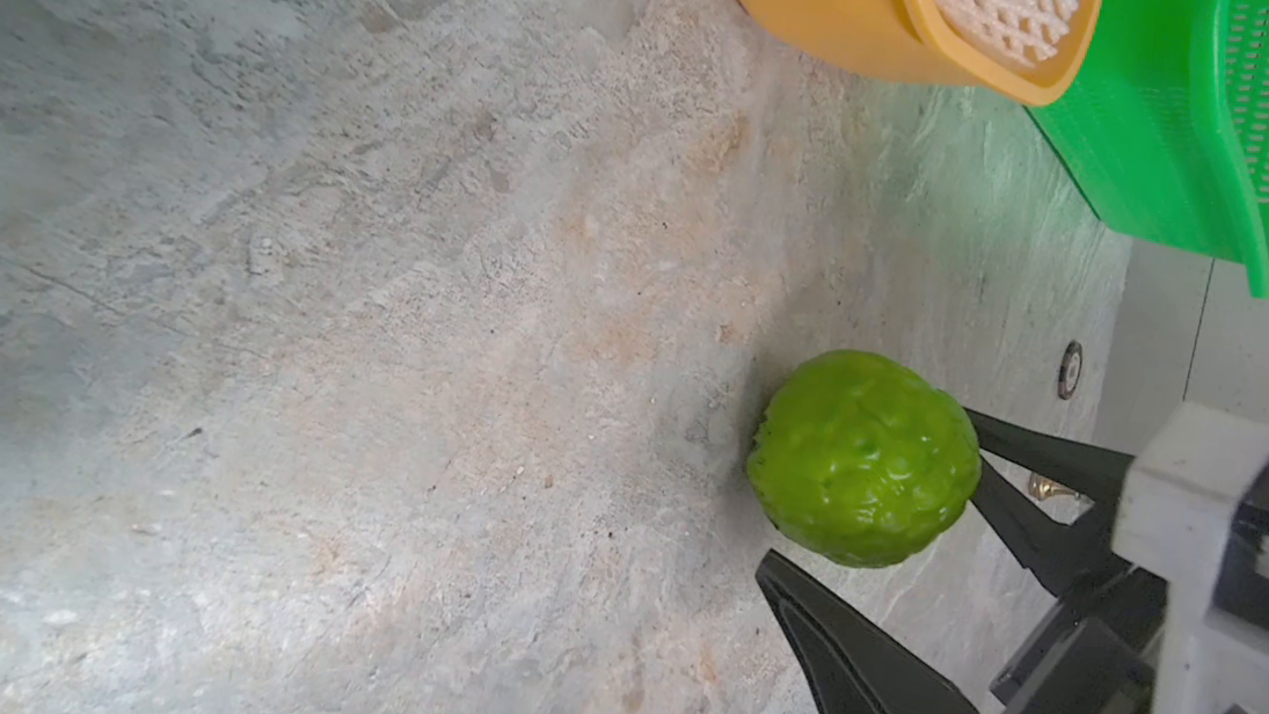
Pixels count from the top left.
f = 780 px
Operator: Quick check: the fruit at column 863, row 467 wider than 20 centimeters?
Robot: Nope.
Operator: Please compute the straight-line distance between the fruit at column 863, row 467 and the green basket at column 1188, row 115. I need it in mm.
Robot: 205 millimeters.
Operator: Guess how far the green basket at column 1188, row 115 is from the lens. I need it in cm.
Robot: 31.0 centimeters.
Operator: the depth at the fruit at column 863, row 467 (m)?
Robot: 0.249 meters.
